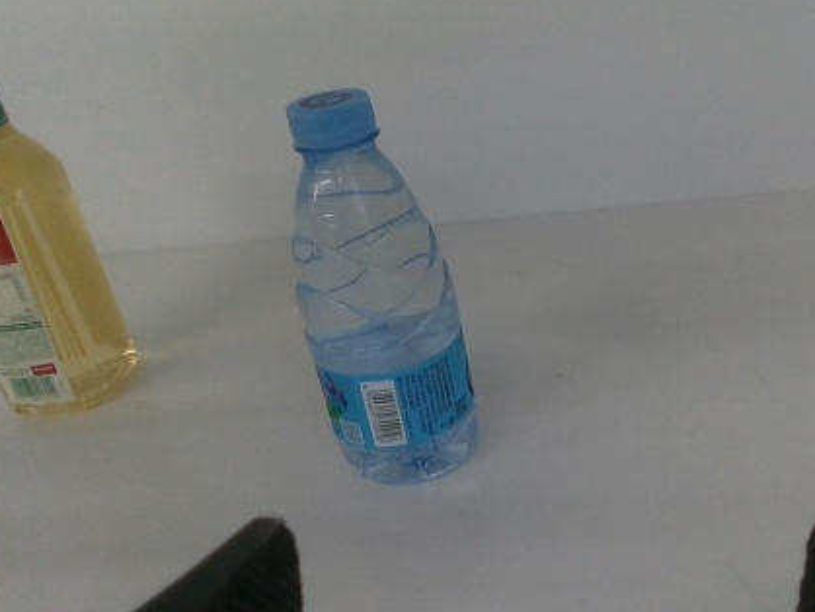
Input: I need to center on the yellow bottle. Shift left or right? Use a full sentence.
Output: The side of the gripper that the yellow bottle is on is the left.
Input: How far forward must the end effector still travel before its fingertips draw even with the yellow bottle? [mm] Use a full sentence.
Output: Depth-wise, along the approach, the yellow bottle lies in front of the fingers by 317 mm.
